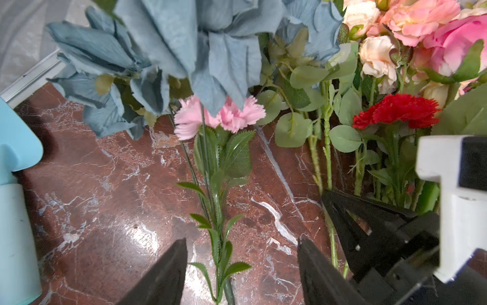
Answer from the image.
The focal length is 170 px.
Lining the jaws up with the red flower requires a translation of one hundred sixty-two millimetres right and forty-six millimetres up.
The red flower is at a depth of one hundred seventy-seven millimetres.
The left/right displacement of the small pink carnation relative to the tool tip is forty millimetres left.
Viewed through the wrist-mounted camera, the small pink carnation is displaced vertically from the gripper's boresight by fifty millimetres up.
